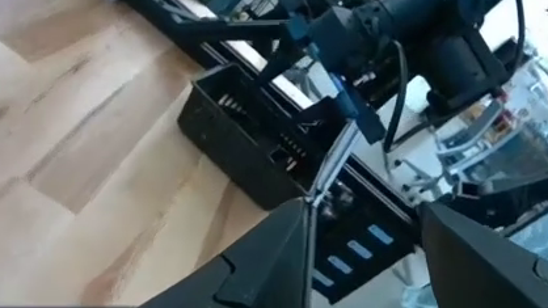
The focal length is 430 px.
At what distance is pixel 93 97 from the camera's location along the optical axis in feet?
1.256

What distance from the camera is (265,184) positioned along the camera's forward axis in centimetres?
42.2

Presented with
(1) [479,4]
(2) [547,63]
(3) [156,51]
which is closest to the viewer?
(1) [479,4]

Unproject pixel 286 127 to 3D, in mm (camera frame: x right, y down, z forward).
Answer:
(17, -32, 519)

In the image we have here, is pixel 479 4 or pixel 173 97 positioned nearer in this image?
pixel 479 4

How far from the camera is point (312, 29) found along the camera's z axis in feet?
1.238

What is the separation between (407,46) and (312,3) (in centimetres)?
10.4

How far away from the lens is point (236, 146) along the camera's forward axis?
41.4 centimetres

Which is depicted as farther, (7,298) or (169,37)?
(169,37)

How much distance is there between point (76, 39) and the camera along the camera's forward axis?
42.1 centimetres

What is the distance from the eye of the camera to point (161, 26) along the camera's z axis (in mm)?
543

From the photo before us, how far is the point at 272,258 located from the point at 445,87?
36.4 cm

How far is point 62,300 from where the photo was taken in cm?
25.2

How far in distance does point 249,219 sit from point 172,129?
0.116 m

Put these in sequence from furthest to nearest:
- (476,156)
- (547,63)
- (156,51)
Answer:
(547,63) > (476,156) > (156,51)

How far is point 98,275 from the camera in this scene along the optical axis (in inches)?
10.86

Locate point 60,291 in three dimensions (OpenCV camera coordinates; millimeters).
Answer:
(-119, 78, 255)

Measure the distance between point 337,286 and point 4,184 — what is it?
0.538 meters

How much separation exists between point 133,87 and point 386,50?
246 millimetres

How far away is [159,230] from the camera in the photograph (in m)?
0.332

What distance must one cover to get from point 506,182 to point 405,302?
1937 millimetres

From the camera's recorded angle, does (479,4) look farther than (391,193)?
No

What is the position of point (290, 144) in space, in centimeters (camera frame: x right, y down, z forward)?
(2.1, -1.1, 51.8)
